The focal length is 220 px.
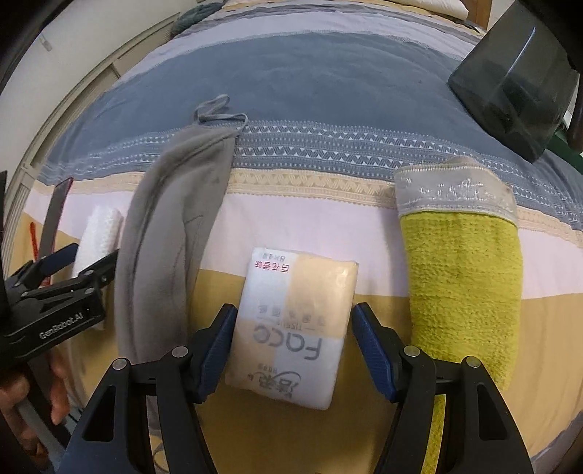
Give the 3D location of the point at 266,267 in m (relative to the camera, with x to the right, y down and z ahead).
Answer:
(-0.012, 0.012, 0.121)

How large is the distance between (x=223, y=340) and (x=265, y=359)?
0.027 m

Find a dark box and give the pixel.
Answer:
(510, 88)

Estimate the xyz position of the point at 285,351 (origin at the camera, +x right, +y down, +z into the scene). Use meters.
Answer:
(-0.002, 0.054, 0.106)

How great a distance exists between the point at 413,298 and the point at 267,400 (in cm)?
11.5

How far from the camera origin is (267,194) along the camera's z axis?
6.86 inches

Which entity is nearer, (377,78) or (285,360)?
(285,360)

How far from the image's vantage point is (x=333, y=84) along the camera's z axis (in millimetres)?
223

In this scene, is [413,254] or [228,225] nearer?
[413,254]

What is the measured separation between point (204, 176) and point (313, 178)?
88mm

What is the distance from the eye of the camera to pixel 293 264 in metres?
0.119

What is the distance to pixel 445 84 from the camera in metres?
0.216

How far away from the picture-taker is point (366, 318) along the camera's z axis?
0.334ft

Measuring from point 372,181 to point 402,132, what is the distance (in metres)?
0.079

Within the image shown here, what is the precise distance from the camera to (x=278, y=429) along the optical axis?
4.48 inches

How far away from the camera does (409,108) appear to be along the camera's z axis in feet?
0.635

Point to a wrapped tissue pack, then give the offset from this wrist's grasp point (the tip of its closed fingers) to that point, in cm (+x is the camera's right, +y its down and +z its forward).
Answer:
(295,332), offset (0.2, 0.8, -2.1)

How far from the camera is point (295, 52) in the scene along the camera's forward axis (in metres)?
0.273

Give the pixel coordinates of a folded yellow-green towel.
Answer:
(466, 288)

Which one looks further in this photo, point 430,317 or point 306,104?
point 306,104
